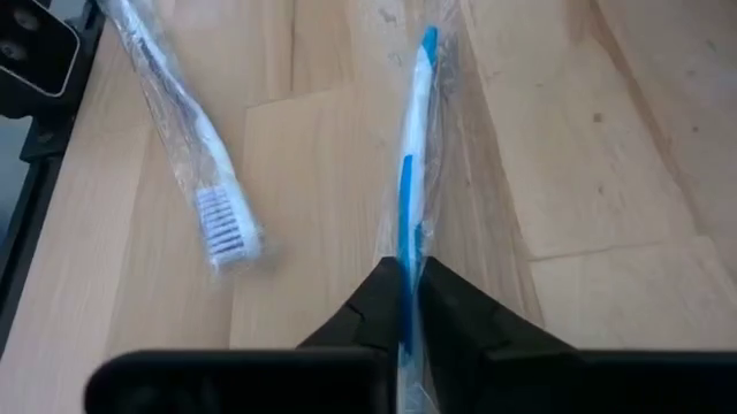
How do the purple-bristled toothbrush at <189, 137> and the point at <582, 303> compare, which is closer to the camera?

Going with the point at <582, 303>.

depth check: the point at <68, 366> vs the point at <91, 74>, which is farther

That's the point at <91, 74>.

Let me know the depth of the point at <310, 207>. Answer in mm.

Somewhere near 122 millimetres.

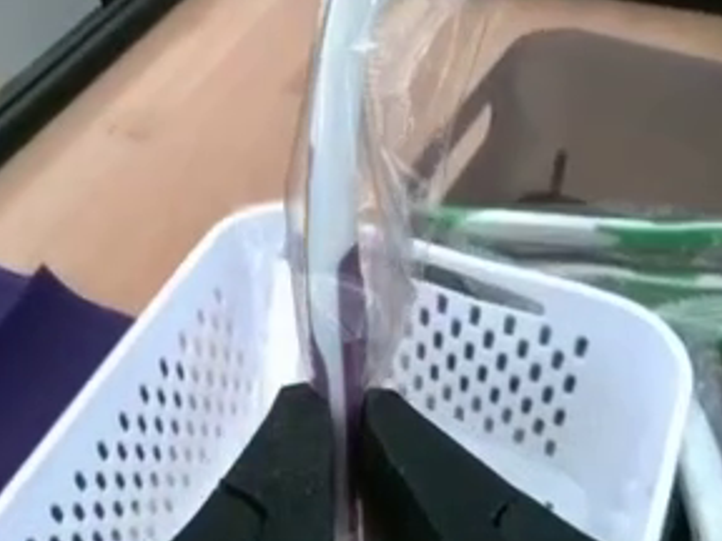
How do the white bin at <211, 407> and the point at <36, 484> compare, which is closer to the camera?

Going with the point at <36, 484>.

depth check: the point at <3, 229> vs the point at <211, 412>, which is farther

That's the point at <3, 229>.

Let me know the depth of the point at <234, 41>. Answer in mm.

Somewhere near 495 millimetres.

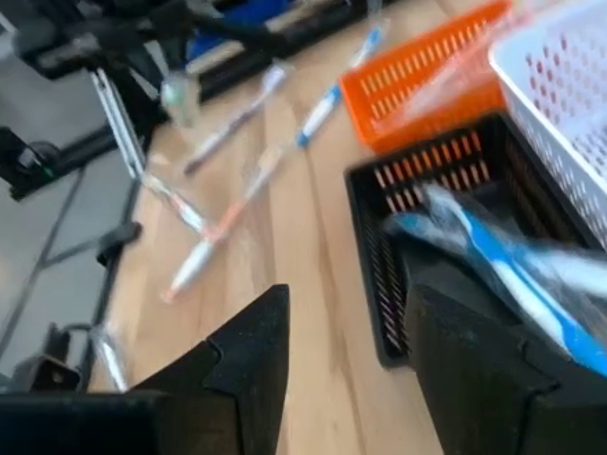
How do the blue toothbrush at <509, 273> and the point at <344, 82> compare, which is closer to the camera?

Going with the blue toothbrush at <509, 273>.

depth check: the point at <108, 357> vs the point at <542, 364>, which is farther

That's the point at <108, 357>.

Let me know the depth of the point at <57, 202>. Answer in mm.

Somewhere near 2791 millimetres.

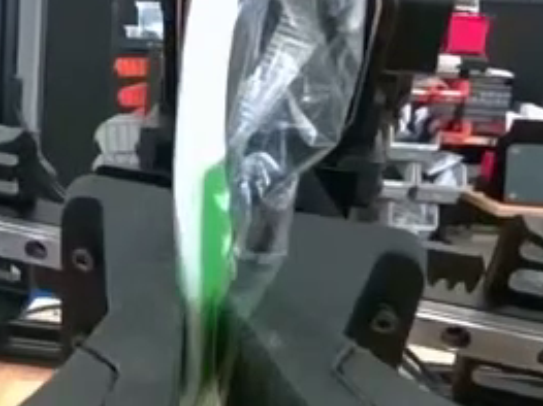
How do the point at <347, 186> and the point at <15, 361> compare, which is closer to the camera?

Going with the point at <347, 186>.

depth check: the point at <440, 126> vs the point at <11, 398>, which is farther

That's the point at <440, 126>.

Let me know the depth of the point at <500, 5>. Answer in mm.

Somewhere near 4356 millimetres.

